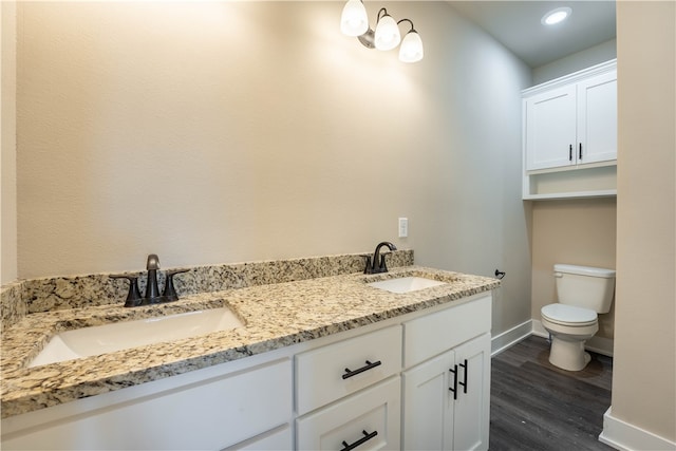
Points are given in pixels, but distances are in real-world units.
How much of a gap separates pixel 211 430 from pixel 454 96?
227 centimetres

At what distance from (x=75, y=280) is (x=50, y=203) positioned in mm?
249

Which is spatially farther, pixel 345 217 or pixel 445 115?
pixel 445 115

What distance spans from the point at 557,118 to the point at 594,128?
0.29m

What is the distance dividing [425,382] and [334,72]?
1.46 meters

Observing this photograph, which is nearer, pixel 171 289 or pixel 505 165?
pixel 171 289

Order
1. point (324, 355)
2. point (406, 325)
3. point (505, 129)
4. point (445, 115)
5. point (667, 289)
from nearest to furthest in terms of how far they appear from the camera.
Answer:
point (324, 355), point (406, 325), point (667, 289), point (445, 115), point (505, 129)

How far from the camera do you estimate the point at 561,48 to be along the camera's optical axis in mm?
2494

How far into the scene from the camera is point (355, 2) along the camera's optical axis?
1.28m

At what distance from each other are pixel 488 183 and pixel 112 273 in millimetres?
2473

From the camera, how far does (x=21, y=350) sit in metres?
0.62

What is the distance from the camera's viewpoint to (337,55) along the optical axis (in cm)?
146

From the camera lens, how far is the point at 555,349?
224cm

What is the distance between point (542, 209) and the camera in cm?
280

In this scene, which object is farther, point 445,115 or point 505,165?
point 505,165

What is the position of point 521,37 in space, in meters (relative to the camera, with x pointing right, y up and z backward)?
(1.51, 1.55, -2.34)

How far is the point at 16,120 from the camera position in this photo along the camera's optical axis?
2.71 ft

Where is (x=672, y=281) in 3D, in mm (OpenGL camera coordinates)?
(1542, -258, -1313)

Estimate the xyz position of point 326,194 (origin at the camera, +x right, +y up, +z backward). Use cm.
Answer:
(-6, 15, -144)

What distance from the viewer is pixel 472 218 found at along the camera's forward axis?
2.20 metres

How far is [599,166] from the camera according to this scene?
87.4 inches

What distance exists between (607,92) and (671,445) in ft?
7.33

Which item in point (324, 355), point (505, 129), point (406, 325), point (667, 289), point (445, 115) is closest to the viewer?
point (324, 355)
